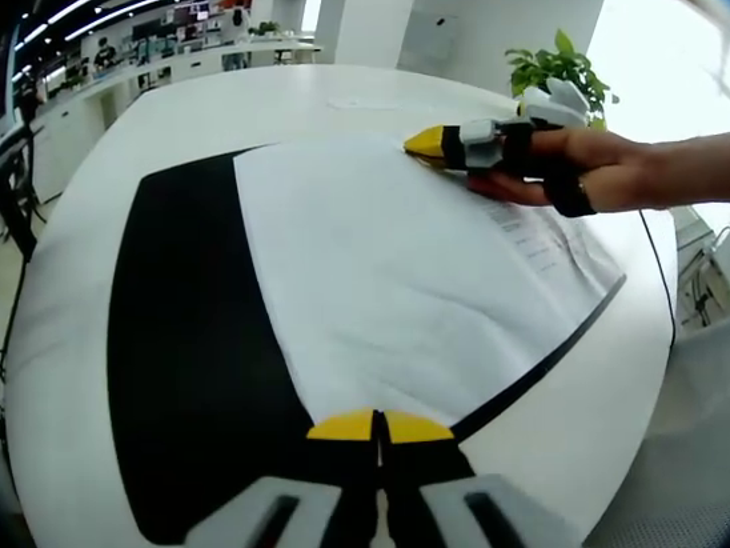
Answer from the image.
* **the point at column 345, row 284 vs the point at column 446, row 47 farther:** The point at column 446, row 47.
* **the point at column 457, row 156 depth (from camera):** 23.7 cm.
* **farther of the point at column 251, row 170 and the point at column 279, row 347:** The point at column 251, row 170.
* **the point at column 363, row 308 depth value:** 15.6 cm.
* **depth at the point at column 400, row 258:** 18.4 cm.
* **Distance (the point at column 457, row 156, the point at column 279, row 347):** 22.1 cm.
